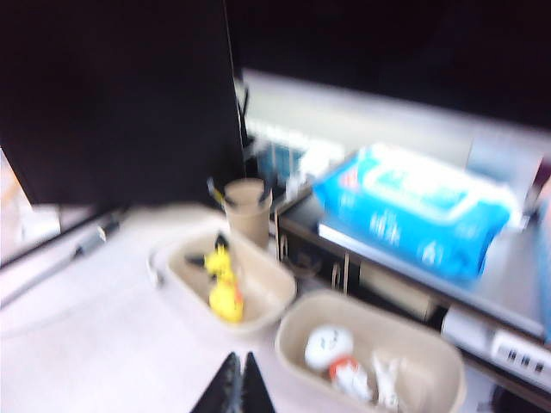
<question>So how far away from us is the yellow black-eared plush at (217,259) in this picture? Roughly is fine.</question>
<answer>0.55 metres</answer>
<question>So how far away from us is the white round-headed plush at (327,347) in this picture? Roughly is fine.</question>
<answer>0.43 metres</answer>
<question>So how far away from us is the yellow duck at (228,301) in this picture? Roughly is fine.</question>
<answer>0.49 metres</answer>
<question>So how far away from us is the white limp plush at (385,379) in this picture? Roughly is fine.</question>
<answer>0.42 metres</answer>
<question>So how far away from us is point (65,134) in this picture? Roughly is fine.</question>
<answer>0.57 metres</answer>
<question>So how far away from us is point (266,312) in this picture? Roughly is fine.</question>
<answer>0.51 metres</answer>
